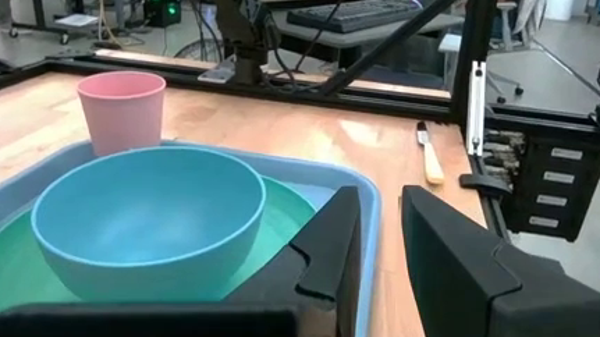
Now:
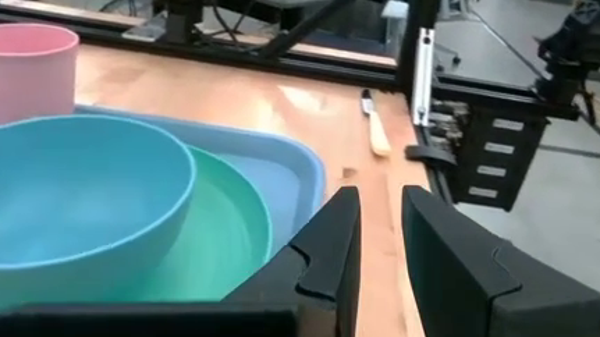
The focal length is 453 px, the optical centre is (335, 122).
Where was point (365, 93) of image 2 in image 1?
[420, 126]
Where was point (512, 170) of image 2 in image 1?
[574, 199]
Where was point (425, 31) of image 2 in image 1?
[477, 64]
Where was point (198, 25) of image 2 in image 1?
[263, 67]
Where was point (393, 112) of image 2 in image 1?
[447, 142]
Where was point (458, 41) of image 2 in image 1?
[520, 71]
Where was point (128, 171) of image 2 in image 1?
[207, 195]
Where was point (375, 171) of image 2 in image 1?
hidden
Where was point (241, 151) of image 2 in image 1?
[303, 179]
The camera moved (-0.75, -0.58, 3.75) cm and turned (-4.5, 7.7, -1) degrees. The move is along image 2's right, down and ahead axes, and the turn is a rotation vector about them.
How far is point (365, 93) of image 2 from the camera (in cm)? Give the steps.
Match in image 1: (420, 126)
Lens distortion: small
With the camera's turn undone = (420, 126) rotated by (4.5, -7.7, 1) degrees = (358, 91)
Disparity in x = 358 − 365 = -7 px, too small to triangulate
Depth by eye ≈ 67.5 cm
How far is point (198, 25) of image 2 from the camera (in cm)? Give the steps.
Match in image 1: (263, 67)
Lens distortion: small
With the camera's turn undone = (263, 67) rotated by (4.5, -7.7, 1) degrees = (199, 26)
Disparity in x = 199 − 198 = 1 px, too small to triangulate
Depth by eye ≈ 71.4 cm
